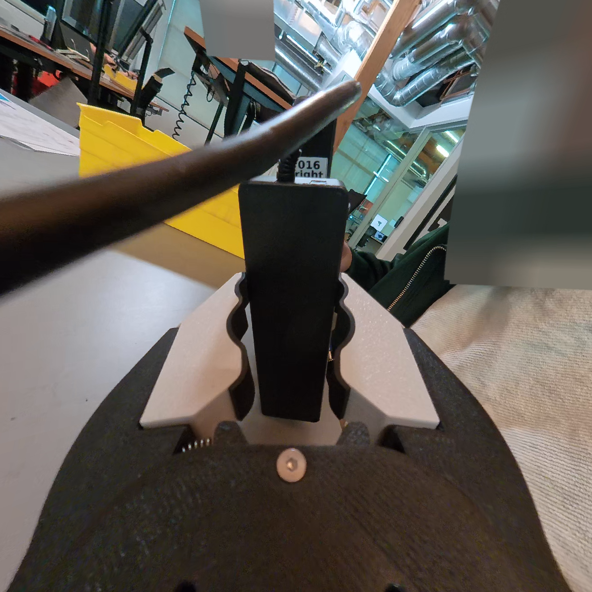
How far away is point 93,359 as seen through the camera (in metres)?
0.169

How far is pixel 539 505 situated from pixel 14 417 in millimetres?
303

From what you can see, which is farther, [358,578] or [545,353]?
[545,353]

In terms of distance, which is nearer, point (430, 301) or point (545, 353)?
point (545, 353)

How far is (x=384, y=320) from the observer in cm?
9.6

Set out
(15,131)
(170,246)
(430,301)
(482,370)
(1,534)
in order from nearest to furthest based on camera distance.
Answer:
(1,534) < (482,370) < (430,301) < (170,246) < (15,131)

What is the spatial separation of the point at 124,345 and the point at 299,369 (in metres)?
0.137

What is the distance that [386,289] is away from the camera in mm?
326

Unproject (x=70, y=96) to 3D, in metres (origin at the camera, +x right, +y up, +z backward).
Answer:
(-2.094, 1.854, -2.303)

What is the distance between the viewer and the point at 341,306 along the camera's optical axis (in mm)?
104

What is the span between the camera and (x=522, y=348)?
20.4 cm

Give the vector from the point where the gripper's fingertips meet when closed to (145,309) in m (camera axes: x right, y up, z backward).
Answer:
(-0.141, -0.027, -0.079)

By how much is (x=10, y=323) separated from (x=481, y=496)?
248 millimetres

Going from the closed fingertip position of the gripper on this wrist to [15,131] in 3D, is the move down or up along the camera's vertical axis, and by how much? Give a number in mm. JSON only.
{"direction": "up", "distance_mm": 246}

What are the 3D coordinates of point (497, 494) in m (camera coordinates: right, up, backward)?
(0.040, -0.040, -0.050)

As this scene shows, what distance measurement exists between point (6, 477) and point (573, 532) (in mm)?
288

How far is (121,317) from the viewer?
0.209 m

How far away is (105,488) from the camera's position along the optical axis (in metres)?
0.050

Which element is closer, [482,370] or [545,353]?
[545,353]

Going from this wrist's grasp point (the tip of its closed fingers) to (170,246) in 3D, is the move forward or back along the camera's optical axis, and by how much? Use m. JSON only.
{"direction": "forward", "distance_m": 0.205}

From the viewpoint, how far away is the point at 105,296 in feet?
0.719

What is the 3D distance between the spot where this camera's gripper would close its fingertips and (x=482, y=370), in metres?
0.197

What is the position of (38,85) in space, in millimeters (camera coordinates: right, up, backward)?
(-2983, 2434, -2872)

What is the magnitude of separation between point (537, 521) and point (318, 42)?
5.954 m

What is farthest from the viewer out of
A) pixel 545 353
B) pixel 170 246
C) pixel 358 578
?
pixel 170 246

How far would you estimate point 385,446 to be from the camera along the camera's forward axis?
0.066 meters

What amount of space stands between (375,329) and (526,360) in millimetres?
195
